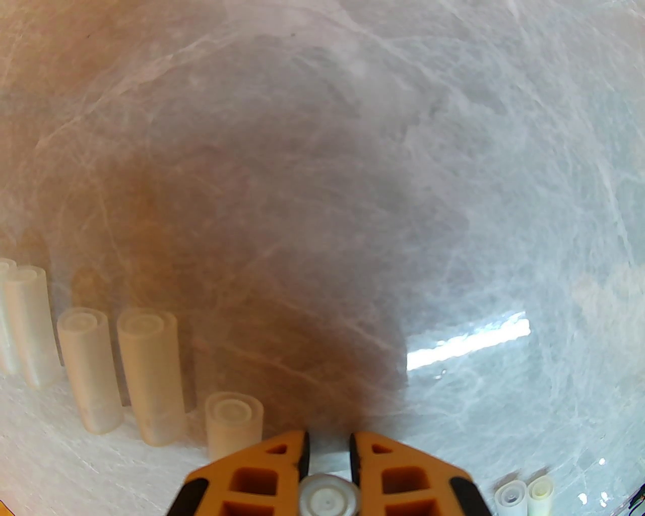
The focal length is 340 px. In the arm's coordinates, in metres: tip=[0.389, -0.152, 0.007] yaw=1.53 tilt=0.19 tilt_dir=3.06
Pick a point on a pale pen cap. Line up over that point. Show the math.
Pale pen cap: pixel (327, 500)
Going straight down, the gripper lands at: (303, 427)
Error right in the image ≈ 0.005 m
Error up in the image ≈ 0.006 m, ignoring height (the point only appears below the landing spot because of the viewpoint)
Image right, in the arm's axes = (cos(yaw), sin(yaw)) = (cos(1.53), sin(1.53)) = (0.041, 0.999)
Image up, in the arm's axes = (-sin(yaw), cos(yaw)) = (-0.999, 0.041)
Move = error right × image right + error up × image up = 0.005 × (0.041, 0.999) + 0.006 × (-0.999, 0.041) = (-0.006, 0.005) m
New position = tip + move = (0.389, -0.152) + (-0.006, 0.005) = (0.383, -0.147) m
Length of the move = √((-0.006)² + 0.005²) = 0.008 m
Lined up to begin with (within 0.02 m)? 0.008 < 0.02, so yes
